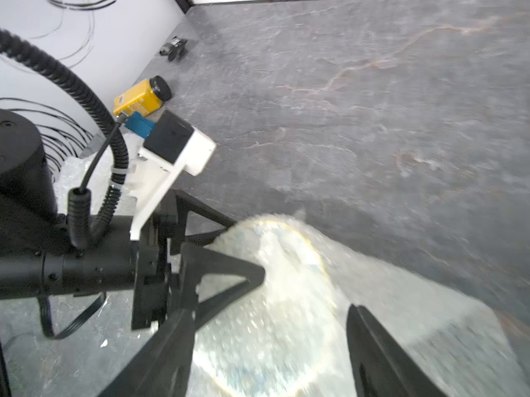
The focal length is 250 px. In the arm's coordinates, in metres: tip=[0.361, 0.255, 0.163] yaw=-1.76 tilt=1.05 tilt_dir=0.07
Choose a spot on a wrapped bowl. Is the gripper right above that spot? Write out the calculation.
Wrapped bowl: at (267, 303)
Where the gripper would land: (326, 327)
Offset right in the picture ≈ -0.045 m
Offset up in the picture ≈ 0.015 m
Picture right, in the arm's axes = (cos(yaw), sin(yaw)) = (cos(-1.76), sin(-1.76)) = (-0.188, -0.982)
Picture up, in the arm's axes = (-sin(yaw), cos(yaw)) = (0.982, -0.188)
Move = offset right × picture right + offset up × picture up = -0.045 × (-0.188, -0.982) + 0.015 × (0.982, -0.188) = (0.023, 0.041) m
Target = tip + move = (0.361, 0.255) + (0.023, 0.041) = (0.384, 0.296) m
Length of the move = √(0.023² + 0.041²) = 0.047 m
Lined up (within 0.02 m)? 0.047 ≥ 0.02, so no
